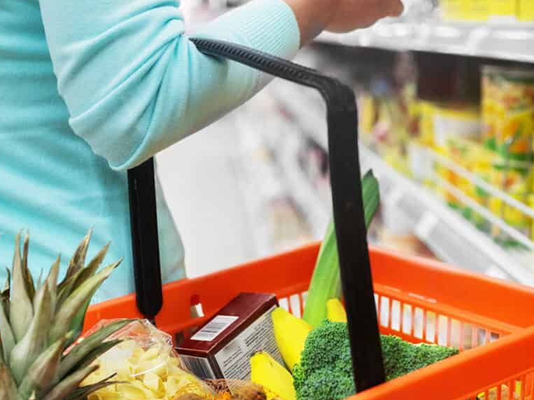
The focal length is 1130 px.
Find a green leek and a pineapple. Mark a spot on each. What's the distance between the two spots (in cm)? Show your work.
Green leek: pixel (331, 261), depth ≈ 113.0 cm
Pineapple: pixel (34, 359), depth ≈ 85.3 cm
Gap in the image plane ≈ 23.3 cm
Depth gap = 113.0 − 85.3 = 27.7 cm
Distance = √(gap in the image plane² + depth gap²) = √(23.3² + 27.7²) = 36.2 cm
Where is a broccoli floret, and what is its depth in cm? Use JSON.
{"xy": [337, 364], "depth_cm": 94.5}
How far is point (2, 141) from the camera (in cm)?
103.2
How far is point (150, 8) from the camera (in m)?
0.920
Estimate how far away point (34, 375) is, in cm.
83.2
